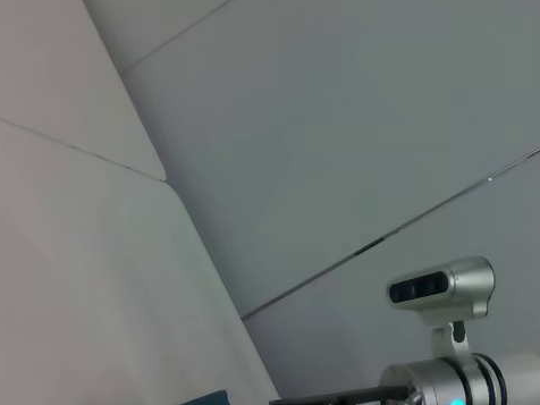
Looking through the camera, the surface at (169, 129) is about 0.937m away.
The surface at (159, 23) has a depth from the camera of 0.957m.
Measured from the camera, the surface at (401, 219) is 0.830m away.
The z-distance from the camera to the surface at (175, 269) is 0.748m.
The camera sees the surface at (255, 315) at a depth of 0.873m.
